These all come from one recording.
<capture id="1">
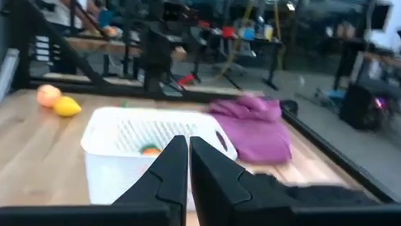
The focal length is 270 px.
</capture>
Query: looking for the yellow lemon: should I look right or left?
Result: Left.
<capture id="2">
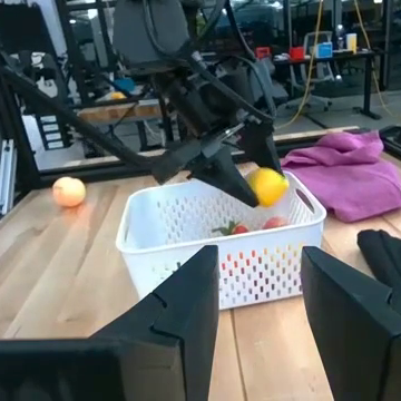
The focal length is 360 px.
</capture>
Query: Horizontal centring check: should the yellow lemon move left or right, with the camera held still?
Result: Left.
